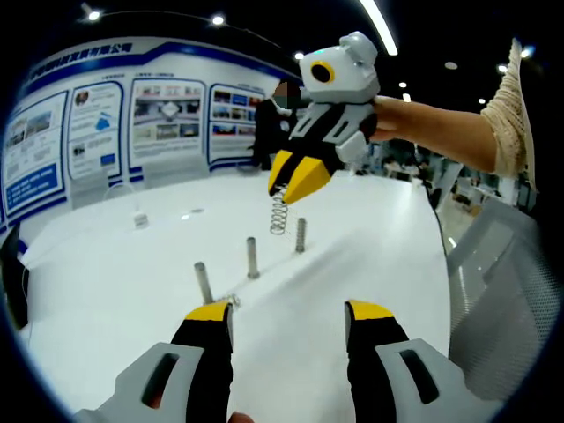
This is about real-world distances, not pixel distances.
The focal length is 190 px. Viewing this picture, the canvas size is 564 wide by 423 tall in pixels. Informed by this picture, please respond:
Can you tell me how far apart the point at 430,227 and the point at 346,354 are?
47.7cm

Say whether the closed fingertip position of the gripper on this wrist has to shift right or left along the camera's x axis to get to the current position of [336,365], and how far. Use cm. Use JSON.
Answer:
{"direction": "right", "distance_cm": 4.2}

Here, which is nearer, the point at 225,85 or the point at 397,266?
the point at 397,266

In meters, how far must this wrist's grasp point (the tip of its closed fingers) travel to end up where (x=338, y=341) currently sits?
0.09

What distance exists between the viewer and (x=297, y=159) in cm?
18.3

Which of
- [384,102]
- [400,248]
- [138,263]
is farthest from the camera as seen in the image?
[400,248]

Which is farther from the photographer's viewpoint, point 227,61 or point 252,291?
point 227,61

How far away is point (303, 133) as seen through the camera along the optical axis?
0.606 ft

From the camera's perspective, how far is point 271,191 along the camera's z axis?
0.18 meters

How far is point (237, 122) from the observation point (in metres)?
2.30

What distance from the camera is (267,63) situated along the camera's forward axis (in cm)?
226.7

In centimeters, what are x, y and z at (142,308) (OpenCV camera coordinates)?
(-17.2, 11.2, 15.6)

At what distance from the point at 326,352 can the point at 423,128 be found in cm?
27.8

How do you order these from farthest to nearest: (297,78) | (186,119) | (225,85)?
1. (297,78)
2. (225,85)
3. (186,119)

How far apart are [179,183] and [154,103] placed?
140.2 centimetres

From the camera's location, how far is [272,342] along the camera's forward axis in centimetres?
14.8

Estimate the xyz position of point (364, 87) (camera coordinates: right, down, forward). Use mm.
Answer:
(77, -124, 137)

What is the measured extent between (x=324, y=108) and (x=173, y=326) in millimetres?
295

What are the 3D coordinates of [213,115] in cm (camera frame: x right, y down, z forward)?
(-90.4, -127.4, 200.9)

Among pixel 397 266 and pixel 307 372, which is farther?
pixel 397 266

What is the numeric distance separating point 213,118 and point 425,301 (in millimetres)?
2536

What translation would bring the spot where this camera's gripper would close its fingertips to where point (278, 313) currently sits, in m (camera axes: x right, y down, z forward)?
(-0.011, 0.048, 0.070)

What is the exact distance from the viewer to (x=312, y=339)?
152 millimetres

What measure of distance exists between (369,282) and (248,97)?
2812 mm

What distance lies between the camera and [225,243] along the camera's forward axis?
32.7 centimetres

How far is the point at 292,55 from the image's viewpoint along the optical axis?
2527mm

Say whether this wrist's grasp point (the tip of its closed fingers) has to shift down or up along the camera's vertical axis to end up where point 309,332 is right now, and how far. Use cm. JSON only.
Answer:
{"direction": "down", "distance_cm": 5.8}
